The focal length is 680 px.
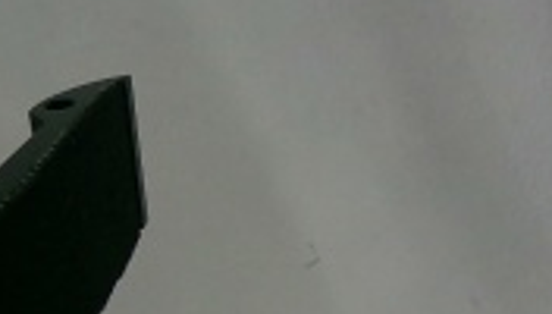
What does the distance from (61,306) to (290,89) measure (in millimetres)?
134

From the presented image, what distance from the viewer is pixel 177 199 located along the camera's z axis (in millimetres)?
223

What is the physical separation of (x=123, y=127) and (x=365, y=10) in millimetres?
111

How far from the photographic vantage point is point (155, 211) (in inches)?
8.88

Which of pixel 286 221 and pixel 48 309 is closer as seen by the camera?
pixel 48 309

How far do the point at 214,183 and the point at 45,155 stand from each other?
140mm

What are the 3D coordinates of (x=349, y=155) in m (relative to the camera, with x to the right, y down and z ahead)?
(0.023, -0.001, 0.212)

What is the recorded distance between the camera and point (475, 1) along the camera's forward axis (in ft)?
0.63

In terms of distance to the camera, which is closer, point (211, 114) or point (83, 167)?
point (83, 167)

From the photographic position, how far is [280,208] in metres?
0.22

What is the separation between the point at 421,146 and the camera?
20.8 cm

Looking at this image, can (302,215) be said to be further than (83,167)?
Yes

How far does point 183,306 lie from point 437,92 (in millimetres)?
108

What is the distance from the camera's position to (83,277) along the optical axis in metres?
0.09

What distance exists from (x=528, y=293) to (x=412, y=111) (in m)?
0.07

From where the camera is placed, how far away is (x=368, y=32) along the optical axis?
199 mm

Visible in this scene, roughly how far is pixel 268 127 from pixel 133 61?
46mm

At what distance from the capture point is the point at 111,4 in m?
0.21

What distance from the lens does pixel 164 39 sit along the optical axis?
20.8 cm

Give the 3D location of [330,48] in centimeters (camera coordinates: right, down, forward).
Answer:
(1.7, -3.3, 20.2)

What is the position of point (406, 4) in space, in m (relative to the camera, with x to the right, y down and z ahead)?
(0.038, -0.045, 0.195)
